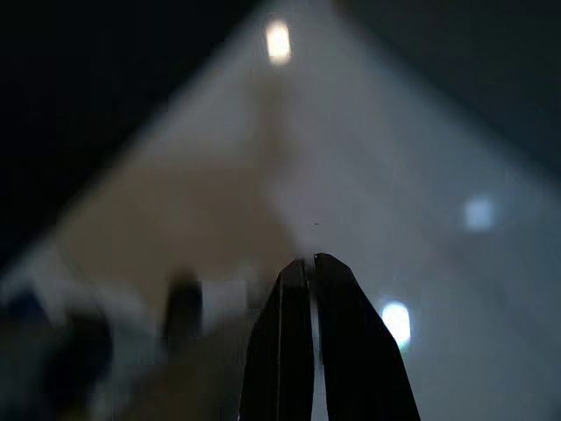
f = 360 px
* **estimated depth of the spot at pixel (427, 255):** 0.589 meters
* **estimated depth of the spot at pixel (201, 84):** 0.715 meters
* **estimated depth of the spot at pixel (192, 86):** 0.717 meters
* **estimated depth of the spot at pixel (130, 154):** 0.747 meters
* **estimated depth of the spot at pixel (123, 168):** 0.748 meters
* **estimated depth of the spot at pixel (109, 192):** 0.751 meters
